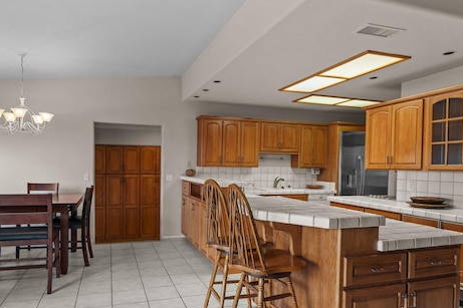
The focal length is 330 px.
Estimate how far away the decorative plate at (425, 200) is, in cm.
347.3
